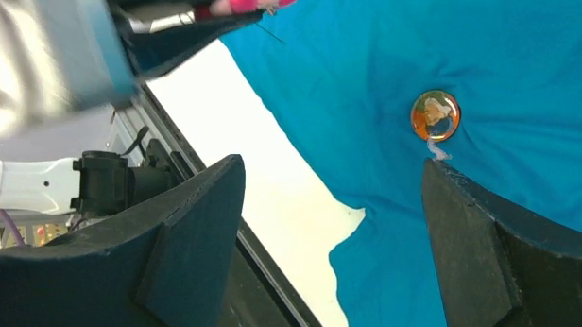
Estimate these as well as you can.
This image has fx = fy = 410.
A gripper closing on the round orange pin needs an opening of about 4.2 centimetres.
The round orange pin has a depth from the camera of 34.4 centimetres.
The distance between the lens and the garment at (x=544, y=1) is 29.9 centimetres.
